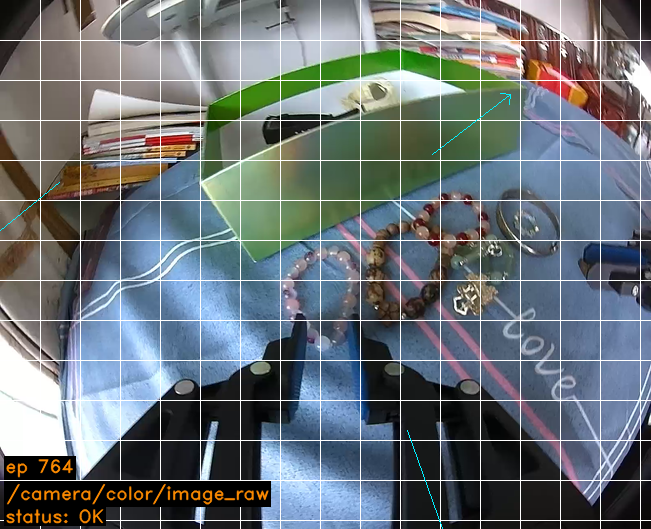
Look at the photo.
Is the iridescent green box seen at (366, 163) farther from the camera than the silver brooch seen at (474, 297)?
Yes.

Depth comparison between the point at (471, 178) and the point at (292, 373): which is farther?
point at (471, 178)

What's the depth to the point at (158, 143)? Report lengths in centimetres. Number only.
27.5

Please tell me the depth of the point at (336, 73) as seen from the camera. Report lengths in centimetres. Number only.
25.6

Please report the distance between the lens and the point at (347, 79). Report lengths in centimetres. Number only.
26.7

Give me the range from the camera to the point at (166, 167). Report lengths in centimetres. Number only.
30.3

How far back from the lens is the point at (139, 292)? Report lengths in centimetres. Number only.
17.7

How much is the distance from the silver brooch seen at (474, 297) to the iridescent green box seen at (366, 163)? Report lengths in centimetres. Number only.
9.9

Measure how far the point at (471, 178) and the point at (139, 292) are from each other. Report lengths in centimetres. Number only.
30.3

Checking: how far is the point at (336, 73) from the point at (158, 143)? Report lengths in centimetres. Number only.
26.5

